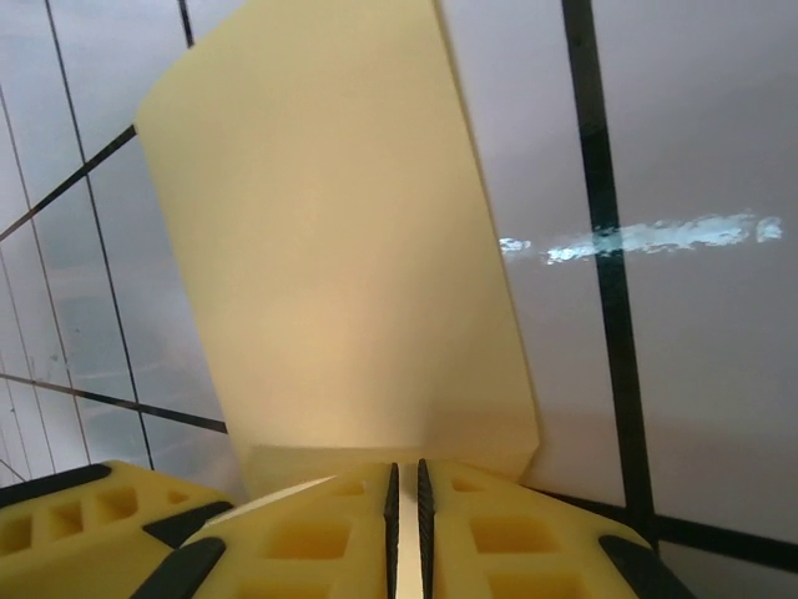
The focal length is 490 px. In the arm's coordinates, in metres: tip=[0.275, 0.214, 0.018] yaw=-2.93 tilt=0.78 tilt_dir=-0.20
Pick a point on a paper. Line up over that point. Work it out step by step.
Paper: at (337, 250)
Spot straight below the gripper: (434, 471)
Offset right in the picture ≈ -0.024 m
Offset up in the picture ≈ 0.043 m
Picture right, in the arm's axes = (cos(yaw), sin(yaw)) = (cos(-2.93), sin(-2.93)) = (-0.978, -0.210)
Picture up, in the arm's axes = (-sin(yaw), cos(yaw)) = (0.210, -0.978)
Move = offset right × picture right + offset up × picture up = -0.024 × (-0.978, -0.210) + 0.043 × (0.210, -0.978) = (0.033, -0.037) m
Target = tip + move = (0.275, 0.214) + (0.033, -0.037) = (0.308, 0.177) m
Length of the move = √(0.033² + (-0.037)²) = 0.050 m
Lined up already (within 0.02 m)? 0.050 ≥ 0.02, so no
